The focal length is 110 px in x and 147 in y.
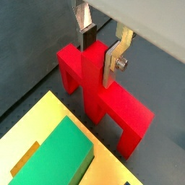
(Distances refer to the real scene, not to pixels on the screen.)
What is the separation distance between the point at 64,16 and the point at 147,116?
25.9 centimetres

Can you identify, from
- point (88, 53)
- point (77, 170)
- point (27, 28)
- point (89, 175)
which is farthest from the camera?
point (27, 28)

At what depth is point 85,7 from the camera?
0.127m

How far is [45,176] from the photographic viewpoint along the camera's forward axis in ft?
0.296

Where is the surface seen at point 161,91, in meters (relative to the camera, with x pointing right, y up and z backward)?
(0.148, 0.003, -0.234)

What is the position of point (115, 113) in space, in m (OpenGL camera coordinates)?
(0.033, -0.020, -0.145)

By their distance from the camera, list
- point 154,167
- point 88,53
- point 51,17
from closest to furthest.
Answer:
point 88,53, point 154,167, point 51,17

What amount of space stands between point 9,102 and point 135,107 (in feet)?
0.730

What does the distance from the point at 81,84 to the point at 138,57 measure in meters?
0.185

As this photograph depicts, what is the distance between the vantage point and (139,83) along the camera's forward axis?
24.6 cm

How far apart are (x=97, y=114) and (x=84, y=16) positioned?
0.380 feet

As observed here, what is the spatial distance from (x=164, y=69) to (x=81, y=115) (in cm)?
21.4

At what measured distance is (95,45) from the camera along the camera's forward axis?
0.152 meters

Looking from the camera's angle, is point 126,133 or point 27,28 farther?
point 27,28

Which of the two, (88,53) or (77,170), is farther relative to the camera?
(88,53)

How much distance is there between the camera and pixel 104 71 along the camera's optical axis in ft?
0.436

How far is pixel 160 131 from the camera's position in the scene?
0.191 m

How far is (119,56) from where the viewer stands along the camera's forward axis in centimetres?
11.7

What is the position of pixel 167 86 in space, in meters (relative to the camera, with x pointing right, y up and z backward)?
(0.166, 0.011, -0.240)

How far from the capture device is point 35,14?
0.244 meters

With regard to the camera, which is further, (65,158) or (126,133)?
(126,133)

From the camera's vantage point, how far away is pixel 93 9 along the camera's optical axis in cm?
33.5

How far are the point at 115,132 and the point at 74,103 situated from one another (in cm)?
8.9
